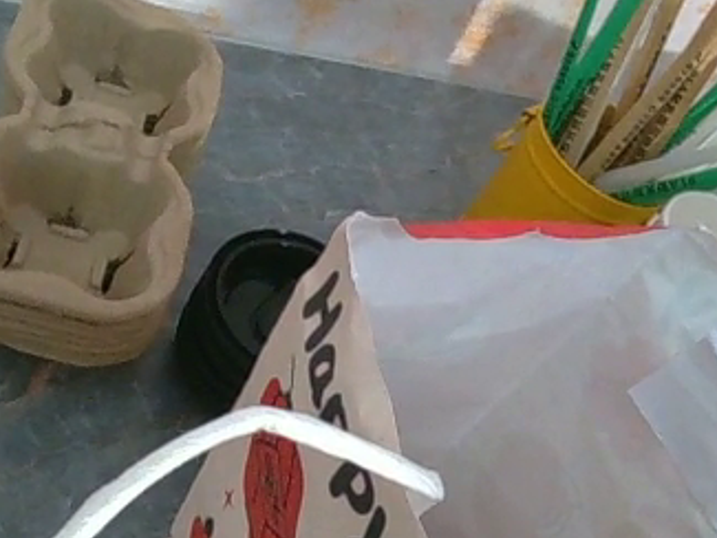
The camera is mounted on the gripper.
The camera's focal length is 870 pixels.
Input: Distance of point (x=468, y=334) from the lens?
Output: Approximately 26.0 cm
Input: Is point (x=1, y=128) farther from the camera than point (x=371, y=45)?
Output: No
Input: Where along the depth axis is point (x=265, y=464), counting from the camera?
Output: Approximately 22.0 cm
Input: Depth estimate for point (x=621, y=34), please.
Output: Approximately 52.4 cm
Input: Estimate how far from the lens point (x=135, y=340) is.
Output: Approximately 38.4 cm
